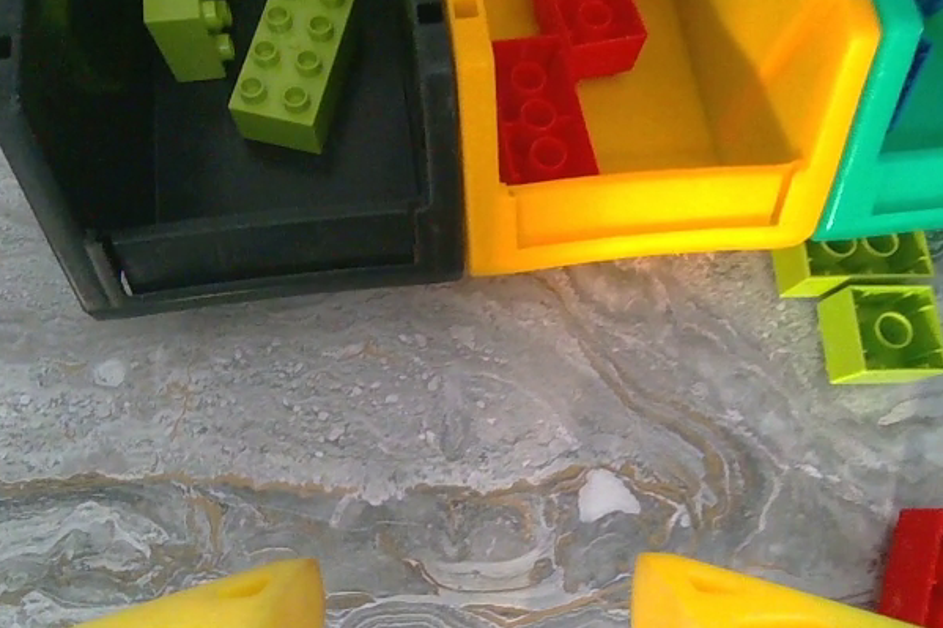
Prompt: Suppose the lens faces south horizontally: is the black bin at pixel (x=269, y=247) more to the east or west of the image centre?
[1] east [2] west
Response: 1

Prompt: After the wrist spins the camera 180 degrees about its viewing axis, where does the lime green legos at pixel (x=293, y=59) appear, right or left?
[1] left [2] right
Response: 2

